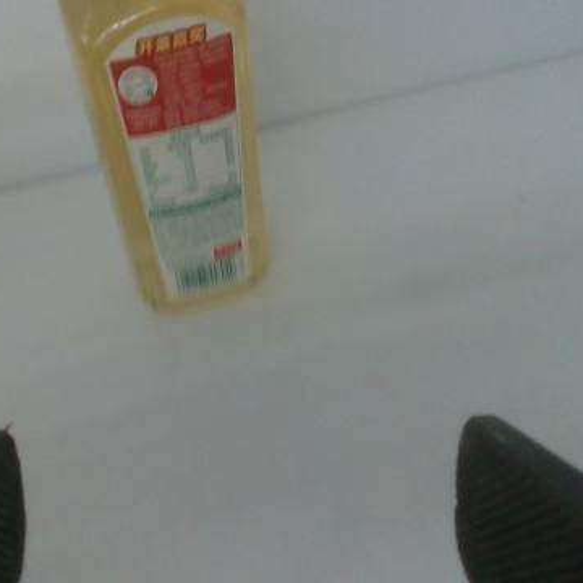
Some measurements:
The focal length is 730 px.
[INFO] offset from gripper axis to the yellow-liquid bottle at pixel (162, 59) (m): 0.019 left; 0.058 up
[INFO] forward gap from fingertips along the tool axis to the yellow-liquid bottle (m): 0.146
